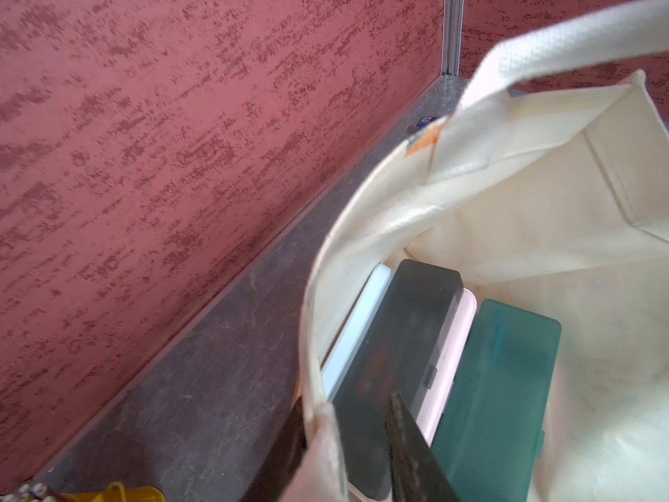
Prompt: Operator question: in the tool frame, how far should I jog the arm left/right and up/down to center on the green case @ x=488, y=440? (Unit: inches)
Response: You'd move 4.6 inches right and 6.0 inches down.

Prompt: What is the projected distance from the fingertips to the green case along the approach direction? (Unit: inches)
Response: Estimated 3.2 inches.

